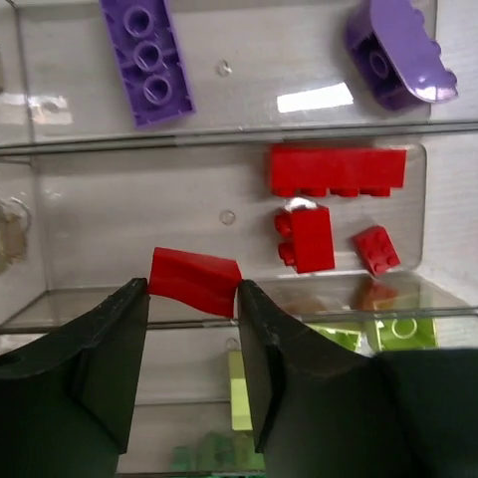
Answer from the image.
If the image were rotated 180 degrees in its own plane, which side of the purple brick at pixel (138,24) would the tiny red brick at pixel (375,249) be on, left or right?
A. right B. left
B
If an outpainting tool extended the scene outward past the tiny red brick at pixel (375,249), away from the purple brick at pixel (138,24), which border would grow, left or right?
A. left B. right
B
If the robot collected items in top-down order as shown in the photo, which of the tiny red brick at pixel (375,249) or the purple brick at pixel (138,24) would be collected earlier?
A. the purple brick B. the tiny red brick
A
